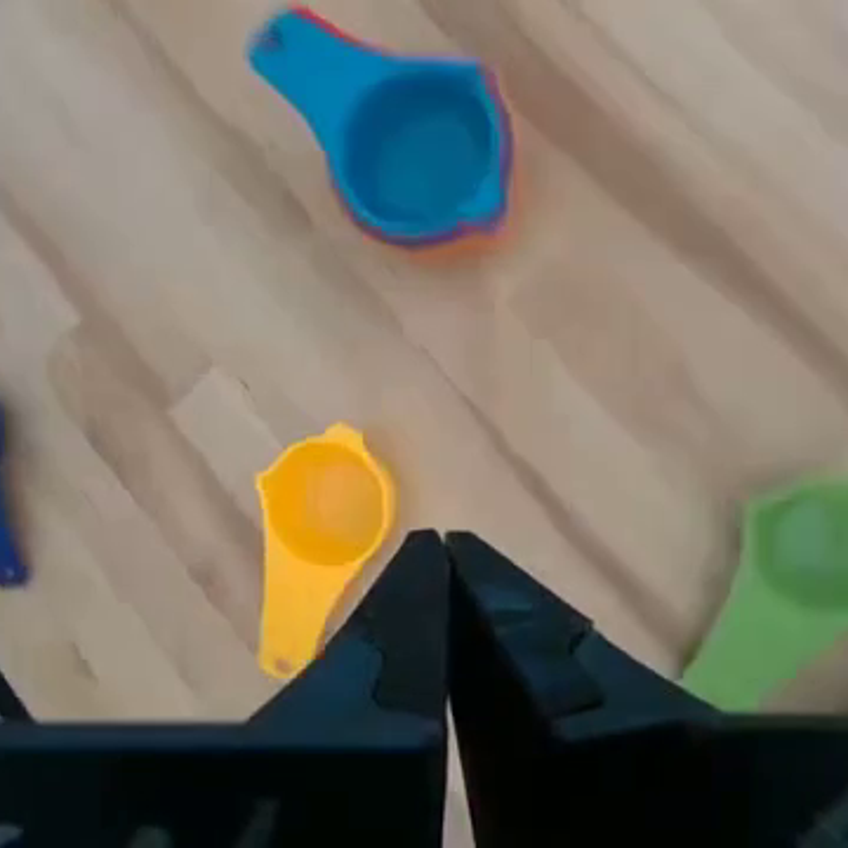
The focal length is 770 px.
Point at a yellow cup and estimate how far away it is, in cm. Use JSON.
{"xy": [326, 484], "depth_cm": 39.0}
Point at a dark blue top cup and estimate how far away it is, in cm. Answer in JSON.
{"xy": [406, 116], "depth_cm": 33.1}
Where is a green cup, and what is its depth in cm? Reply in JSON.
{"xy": [823, 568], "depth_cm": 31.7}
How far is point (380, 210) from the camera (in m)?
0.331
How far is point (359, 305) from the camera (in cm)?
39.7
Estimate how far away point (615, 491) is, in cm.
36.4
